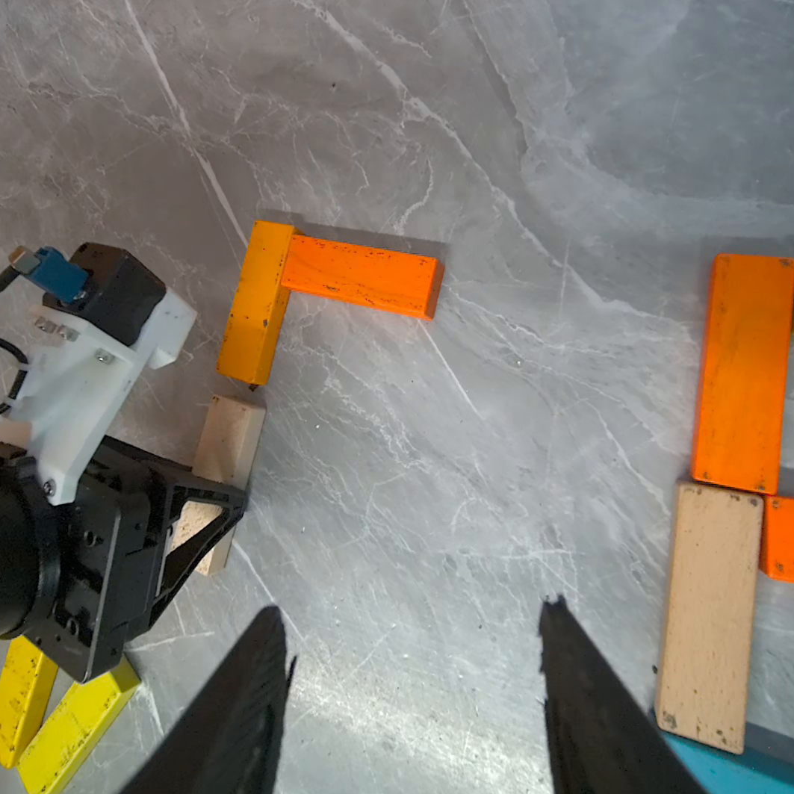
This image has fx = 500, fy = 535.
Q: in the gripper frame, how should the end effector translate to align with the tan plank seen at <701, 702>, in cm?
right 10.9 centimeters, down 11.2 centimeters

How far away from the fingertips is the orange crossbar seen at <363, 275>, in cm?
20.0 centimeters

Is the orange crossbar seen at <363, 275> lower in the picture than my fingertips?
no

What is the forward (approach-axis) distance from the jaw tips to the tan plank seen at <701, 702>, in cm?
5.5 centimeters

